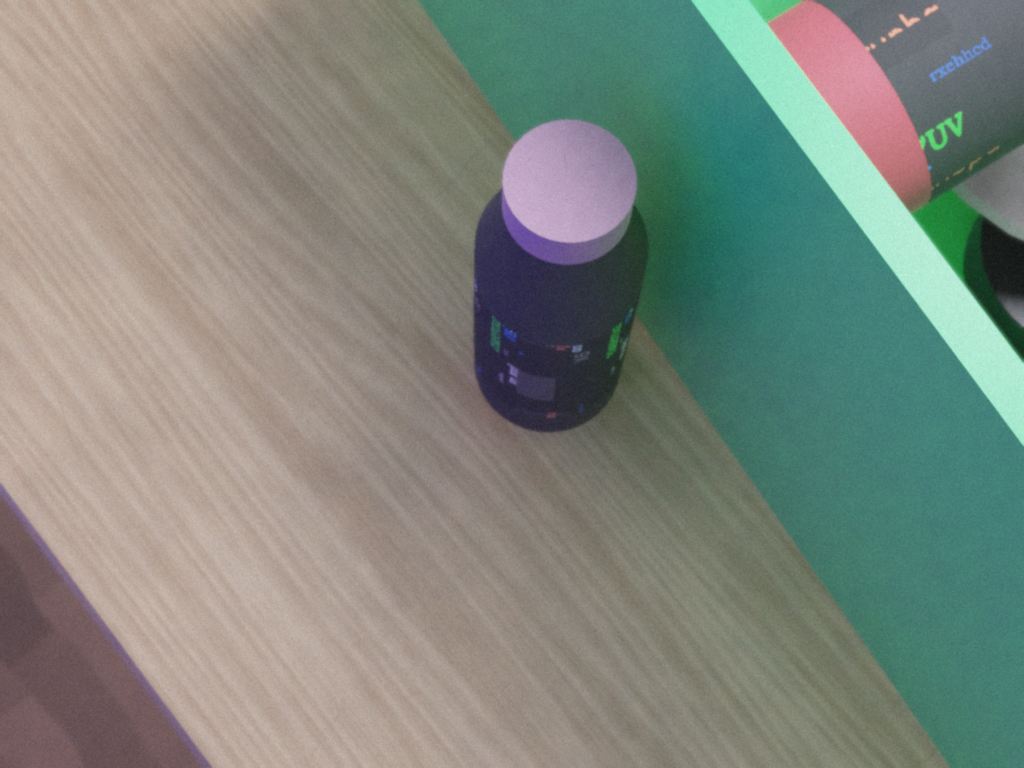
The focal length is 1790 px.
So how far is the spot at (x=778, y=525) from the spot at (x=549, y=303) in inches? Number only. 5
Quick sanity check: the bottle near (x=558, y=277) more than 11 inches out from the camera? Return a boolean. true
Need depth of the spot at (x=778, y=525) from the camera. Give it in inches. Number only. 20
Tell me: the spot at (x=549, y=303) or the spot at (x=503, y=467), which is nearer the camera? spot at (x=549, y=303)
How far is the spot at (x=79, y=312) from me, looking through this camera in inches? Number only. 21
So how far is the bottle near (x=558, y=277) from the spot at (x=784, y=315) in inches? Number only. 2
